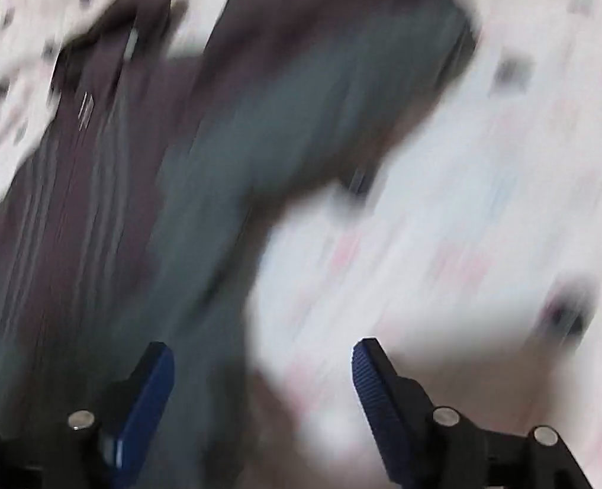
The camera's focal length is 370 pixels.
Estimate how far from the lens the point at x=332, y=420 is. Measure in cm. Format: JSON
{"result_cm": 14.9}
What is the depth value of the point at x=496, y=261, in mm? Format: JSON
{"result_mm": 150}
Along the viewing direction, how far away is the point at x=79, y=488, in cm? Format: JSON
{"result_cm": 4.6}
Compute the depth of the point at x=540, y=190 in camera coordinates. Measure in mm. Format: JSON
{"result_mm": 152}
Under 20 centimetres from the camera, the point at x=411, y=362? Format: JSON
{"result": true}
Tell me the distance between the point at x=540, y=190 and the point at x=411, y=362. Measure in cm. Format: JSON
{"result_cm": 10.5}
